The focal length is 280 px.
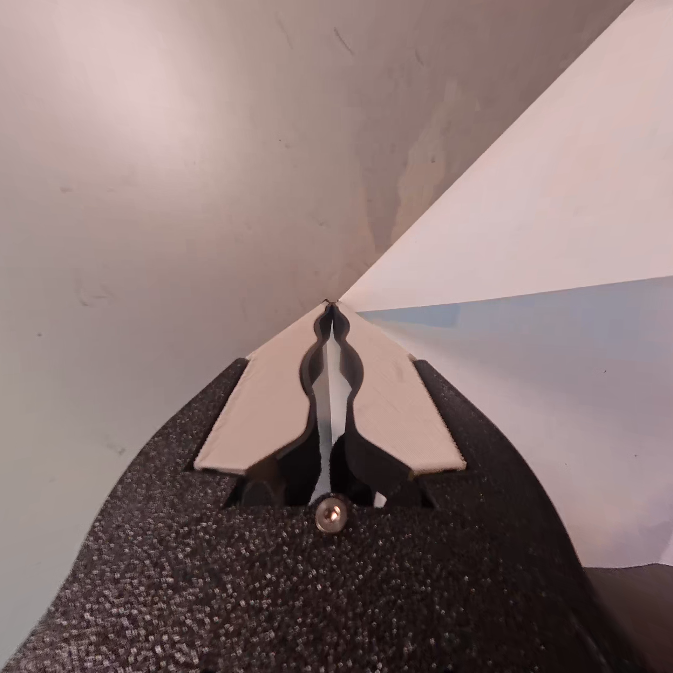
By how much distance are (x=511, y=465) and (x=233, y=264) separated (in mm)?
148

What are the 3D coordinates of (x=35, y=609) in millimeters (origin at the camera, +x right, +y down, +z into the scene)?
(-196, 178, 184)

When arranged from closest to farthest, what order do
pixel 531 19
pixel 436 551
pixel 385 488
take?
pixel 436 551
pixel 385 488
pixel 531 19

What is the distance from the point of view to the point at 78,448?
0.554 feet

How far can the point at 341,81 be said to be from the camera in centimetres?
14.0

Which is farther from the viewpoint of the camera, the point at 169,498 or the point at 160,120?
the point at 160,120

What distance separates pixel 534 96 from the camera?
13.8 centimetres

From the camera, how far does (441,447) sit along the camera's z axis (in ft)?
0.225

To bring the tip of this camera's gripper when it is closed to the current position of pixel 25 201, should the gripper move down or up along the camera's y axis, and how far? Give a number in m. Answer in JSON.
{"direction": "up", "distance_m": 0.058}

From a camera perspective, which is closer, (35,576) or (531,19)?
(531,19)

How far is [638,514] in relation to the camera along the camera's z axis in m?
0.163

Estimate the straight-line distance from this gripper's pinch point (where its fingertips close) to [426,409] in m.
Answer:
0.086

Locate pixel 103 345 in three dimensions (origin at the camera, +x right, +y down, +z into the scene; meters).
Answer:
(-0.133, 0.005, 0.161)

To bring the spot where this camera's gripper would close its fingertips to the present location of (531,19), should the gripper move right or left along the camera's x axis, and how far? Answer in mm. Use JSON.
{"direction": "right", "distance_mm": 92}

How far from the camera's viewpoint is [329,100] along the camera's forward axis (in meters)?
0.141

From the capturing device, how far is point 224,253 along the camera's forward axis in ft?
0.501

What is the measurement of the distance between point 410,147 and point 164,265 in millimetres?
144

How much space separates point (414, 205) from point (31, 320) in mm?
222

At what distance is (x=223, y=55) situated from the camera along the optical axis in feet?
0.459

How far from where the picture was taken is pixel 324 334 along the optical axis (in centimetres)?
12.2

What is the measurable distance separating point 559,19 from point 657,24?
4.4cm

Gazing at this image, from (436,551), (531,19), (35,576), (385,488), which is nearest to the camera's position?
(436,551)

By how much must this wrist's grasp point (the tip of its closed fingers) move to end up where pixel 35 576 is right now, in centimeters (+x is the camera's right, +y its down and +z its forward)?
(-19.3, 16.8, 2.8)

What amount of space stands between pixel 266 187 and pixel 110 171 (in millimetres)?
83

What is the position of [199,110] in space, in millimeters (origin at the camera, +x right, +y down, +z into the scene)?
(-70, -115, 144)

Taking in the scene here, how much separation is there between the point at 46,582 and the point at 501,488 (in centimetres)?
28.2

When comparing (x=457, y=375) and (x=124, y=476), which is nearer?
(x=124, y=476)
